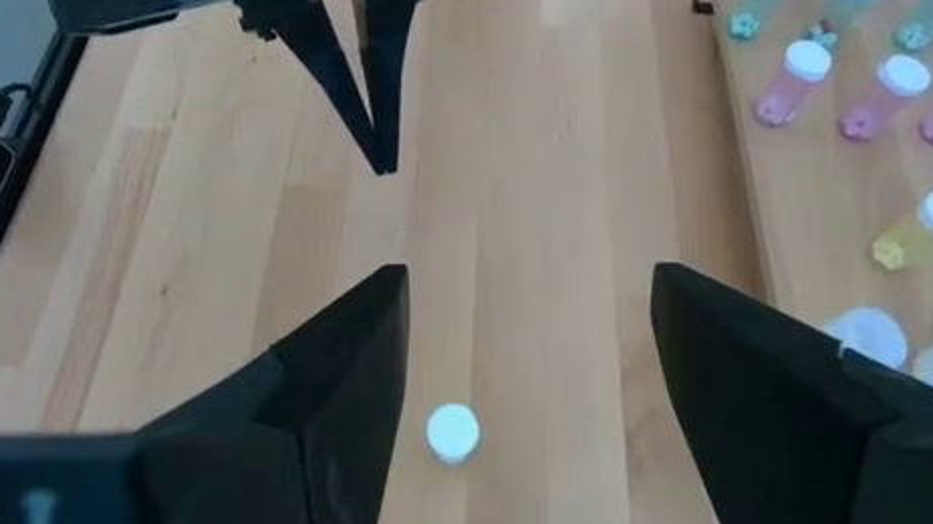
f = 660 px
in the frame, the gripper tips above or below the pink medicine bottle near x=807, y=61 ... Below.
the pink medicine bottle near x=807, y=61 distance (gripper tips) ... 0.361 m.
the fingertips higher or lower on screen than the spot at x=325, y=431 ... Higher.
